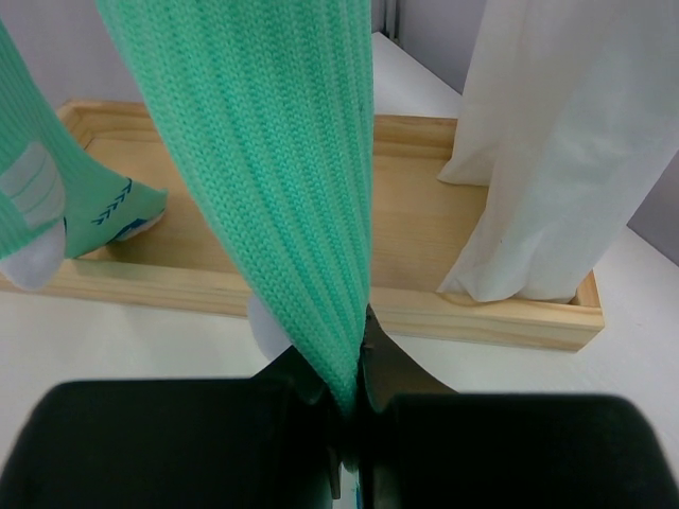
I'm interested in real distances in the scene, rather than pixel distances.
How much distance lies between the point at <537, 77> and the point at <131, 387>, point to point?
Roughly 26.6 cm
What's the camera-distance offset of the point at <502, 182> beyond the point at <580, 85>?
Roughly 14.1 cm
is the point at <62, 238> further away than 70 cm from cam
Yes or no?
No
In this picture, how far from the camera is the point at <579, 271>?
Roughly 27.7 cm
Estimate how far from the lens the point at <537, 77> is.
Roughly 23.8 cm
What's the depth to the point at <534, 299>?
Roughly 31.6 cm
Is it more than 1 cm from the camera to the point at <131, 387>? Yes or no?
Yes
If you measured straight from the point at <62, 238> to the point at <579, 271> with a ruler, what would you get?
Roughly 34.5 cm
